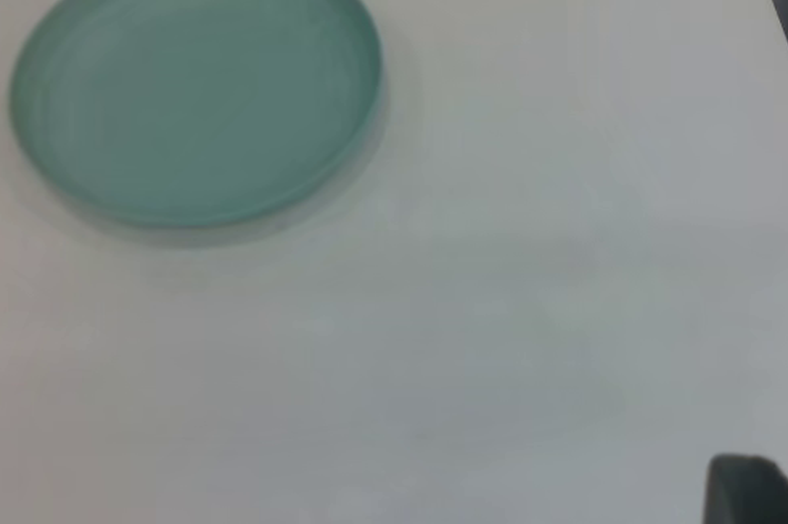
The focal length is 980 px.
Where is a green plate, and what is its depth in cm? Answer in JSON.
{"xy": [198, 84], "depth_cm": 56.1}
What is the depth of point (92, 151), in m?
0.534
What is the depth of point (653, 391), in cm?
47.6
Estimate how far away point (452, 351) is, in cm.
48.7
